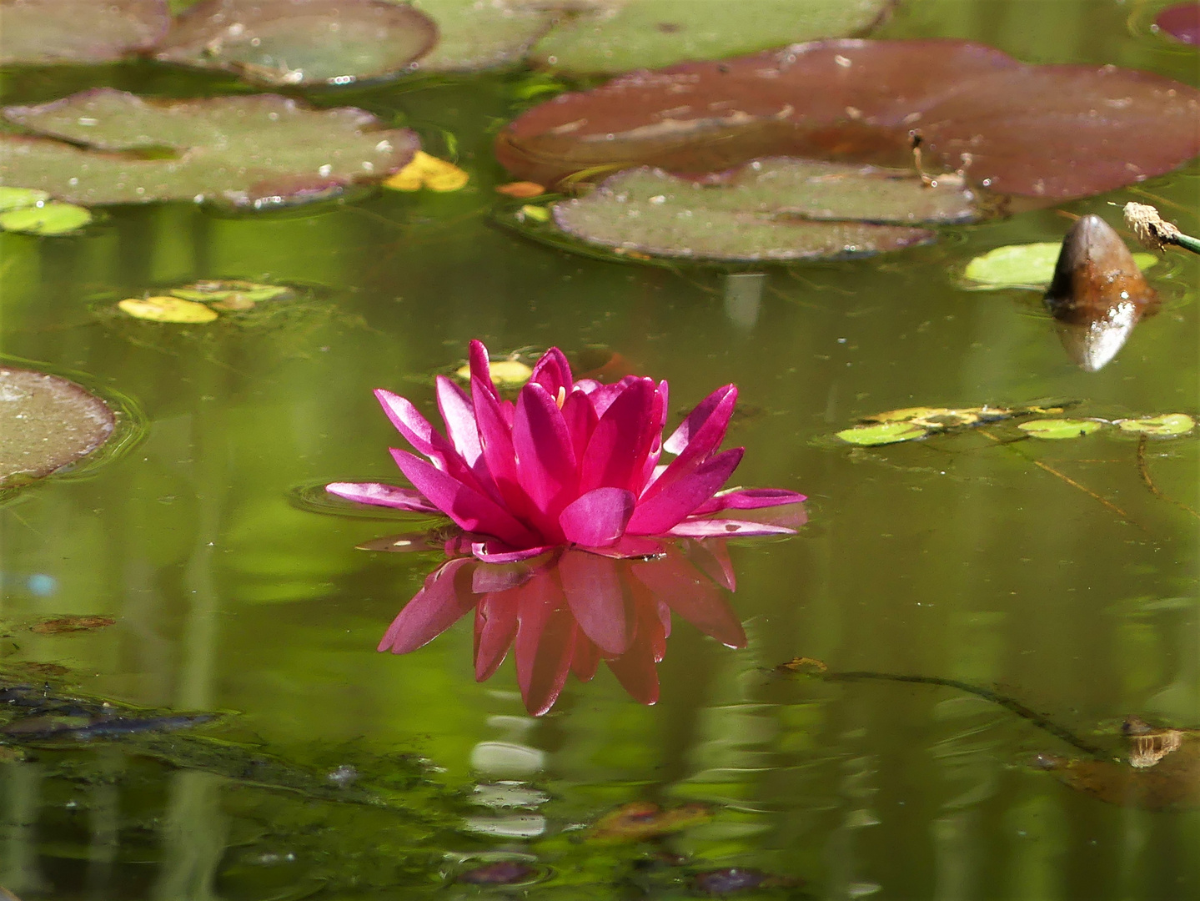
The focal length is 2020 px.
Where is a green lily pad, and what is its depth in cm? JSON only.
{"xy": [761, 211], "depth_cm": 67.2}
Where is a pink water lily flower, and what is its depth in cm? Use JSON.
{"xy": [568, 463], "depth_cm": 48.3}
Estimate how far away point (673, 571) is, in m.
0.49
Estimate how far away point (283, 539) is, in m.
0.50
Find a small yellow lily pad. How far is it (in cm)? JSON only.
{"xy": [168, 309], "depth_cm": 61.9}
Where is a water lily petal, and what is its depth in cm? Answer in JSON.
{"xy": [462, 501], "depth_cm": 49.4}
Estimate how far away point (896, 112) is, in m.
0.78
